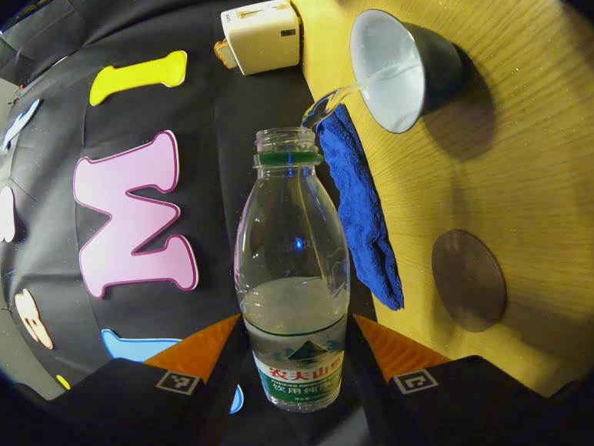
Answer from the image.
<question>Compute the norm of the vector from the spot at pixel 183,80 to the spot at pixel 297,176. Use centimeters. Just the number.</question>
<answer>57.2</answer>
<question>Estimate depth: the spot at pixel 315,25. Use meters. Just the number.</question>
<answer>0.276</answer>
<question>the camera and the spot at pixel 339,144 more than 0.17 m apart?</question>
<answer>yes</answer>
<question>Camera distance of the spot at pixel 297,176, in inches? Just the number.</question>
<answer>4.3</answer>
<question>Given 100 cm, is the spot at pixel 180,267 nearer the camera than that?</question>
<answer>yes</answer>
